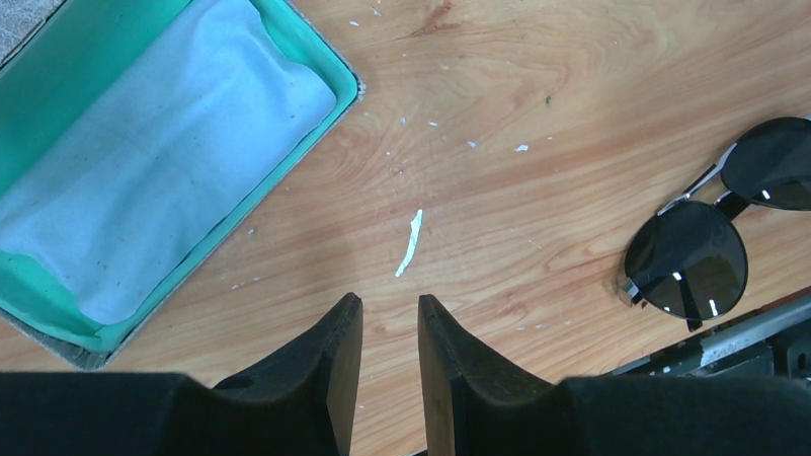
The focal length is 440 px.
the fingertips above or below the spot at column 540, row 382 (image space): Above.
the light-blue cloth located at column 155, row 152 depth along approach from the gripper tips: 2.2 in.
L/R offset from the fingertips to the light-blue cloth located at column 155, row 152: Left 3.6 in.
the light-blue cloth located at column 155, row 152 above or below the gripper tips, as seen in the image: Above.
